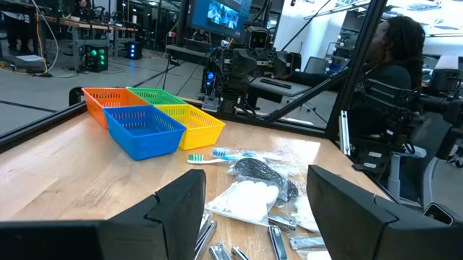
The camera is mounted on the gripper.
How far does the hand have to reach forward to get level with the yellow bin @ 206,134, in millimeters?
396 mm in the pointing direction.
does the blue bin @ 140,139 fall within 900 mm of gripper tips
yes
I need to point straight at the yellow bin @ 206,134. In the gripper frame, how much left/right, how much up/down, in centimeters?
You'd move 7.2 cm to the left and 12.9 cm down.
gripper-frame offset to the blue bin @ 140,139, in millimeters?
In the end effector's own frame, reaching the blue bin @ 140,139 takes a move of 174 mm to the left, 96 mm down and 283 mm forward.
